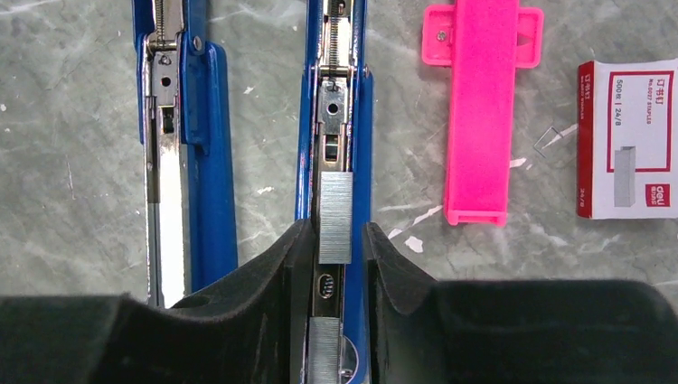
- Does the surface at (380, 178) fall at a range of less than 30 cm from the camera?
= Yes
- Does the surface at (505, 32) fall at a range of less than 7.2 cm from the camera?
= No
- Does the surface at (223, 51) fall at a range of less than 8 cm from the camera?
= No
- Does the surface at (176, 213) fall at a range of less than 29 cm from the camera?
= Yes
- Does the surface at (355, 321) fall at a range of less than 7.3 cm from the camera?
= No
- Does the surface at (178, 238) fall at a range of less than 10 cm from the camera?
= No
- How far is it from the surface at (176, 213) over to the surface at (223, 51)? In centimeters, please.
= 7.8
